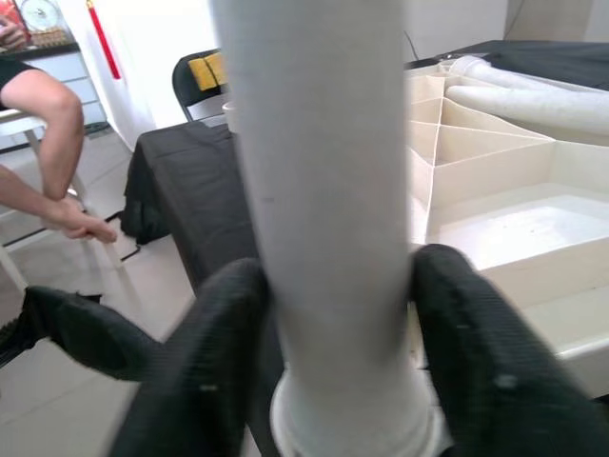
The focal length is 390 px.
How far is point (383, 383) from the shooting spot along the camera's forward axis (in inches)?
3.78

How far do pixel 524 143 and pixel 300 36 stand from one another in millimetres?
283

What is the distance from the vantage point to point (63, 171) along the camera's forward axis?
3.294 ft

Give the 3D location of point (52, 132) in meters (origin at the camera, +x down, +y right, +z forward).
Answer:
(-0.231, -0.637, 0.968)

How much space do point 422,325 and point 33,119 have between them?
1.174m

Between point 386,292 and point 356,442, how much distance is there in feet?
0.135

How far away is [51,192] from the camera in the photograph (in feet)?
3.326

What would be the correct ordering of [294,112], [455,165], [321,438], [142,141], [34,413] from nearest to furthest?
1. [294,112]
2. [321,438]
3. [455,165]
4. [142,141]
5. [34,413]

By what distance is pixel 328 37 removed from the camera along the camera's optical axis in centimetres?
6.1

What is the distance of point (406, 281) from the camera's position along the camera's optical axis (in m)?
0.088

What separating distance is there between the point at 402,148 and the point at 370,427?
68 millimetres

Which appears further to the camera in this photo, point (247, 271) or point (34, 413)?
point (34, 413)

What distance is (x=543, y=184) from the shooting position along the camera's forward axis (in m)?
0.290

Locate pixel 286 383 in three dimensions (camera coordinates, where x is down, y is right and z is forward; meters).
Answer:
(0.045, -0.005, 0.109)

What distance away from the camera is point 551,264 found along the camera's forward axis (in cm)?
18.8

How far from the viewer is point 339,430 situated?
0.096m

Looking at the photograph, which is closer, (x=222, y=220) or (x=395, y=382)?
(x=395, y=382)

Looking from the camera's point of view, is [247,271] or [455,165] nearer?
[247,271]

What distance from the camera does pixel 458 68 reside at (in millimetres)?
499

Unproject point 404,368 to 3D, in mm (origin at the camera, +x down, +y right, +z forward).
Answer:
(38, 26, 101)

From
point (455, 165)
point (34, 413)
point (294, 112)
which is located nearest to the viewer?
point (294, 112)

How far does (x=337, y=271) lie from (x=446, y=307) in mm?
23
